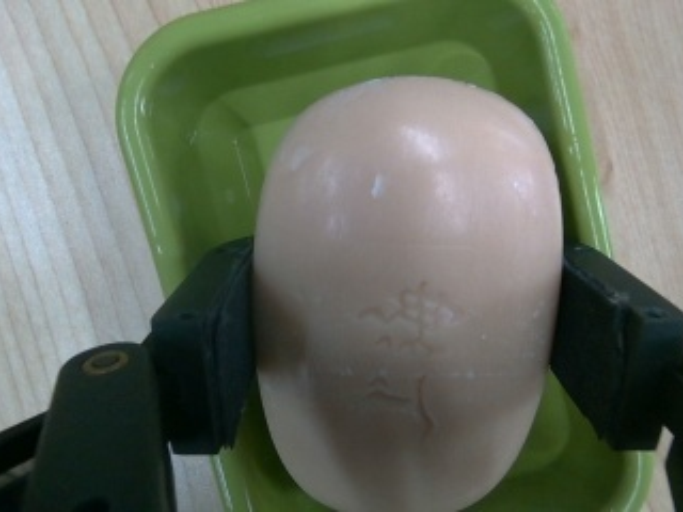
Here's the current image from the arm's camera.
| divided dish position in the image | Divided dish not visible. |
| camera-to-green dish seen at x=551, y=129 distance (centimetres) | 9.1 |
